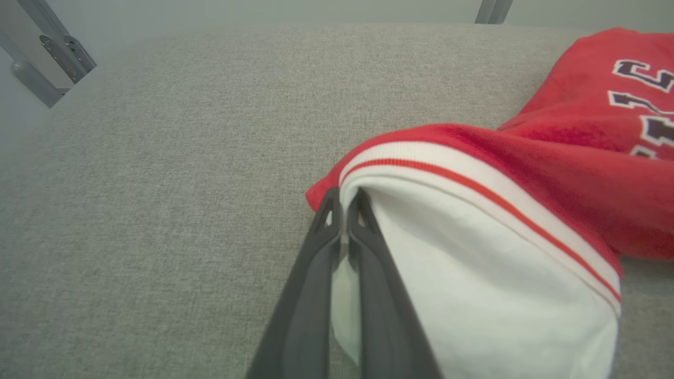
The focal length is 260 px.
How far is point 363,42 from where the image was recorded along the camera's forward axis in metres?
0.241

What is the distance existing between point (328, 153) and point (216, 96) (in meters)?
0.104

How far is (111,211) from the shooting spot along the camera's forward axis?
140mm

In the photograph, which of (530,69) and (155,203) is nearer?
(155,203)

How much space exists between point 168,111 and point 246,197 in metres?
0.102

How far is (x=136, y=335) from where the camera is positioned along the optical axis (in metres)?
0.109

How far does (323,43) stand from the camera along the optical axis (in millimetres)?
239

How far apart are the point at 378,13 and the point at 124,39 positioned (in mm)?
524

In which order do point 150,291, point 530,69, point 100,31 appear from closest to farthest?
1. point 150,291
2. point 530,69
3. point 100,31

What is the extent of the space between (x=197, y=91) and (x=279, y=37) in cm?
10.1

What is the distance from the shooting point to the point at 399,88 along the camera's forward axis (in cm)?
19.6

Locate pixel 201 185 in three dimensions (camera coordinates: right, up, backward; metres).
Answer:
(-0.080, -0.003, -0.149)

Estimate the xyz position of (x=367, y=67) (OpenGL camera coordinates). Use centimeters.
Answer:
(2.5, 9.6, -21.4)

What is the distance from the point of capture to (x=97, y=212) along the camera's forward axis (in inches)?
5.50

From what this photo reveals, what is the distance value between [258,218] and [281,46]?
175 mm

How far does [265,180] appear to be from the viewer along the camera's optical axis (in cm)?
15.0

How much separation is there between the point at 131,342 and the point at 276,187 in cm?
9.7

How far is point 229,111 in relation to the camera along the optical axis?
7.23 inches

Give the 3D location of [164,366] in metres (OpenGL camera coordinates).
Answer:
(-0.073, -0.078, -0.103)

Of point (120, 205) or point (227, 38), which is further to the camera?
point (227, 38)

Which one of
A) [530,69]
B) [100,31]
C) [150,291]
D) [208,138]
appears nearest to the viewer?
[150,291]

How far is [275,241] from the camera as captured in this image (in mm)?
130

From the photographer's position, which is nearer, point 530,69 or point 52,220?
point 52,220
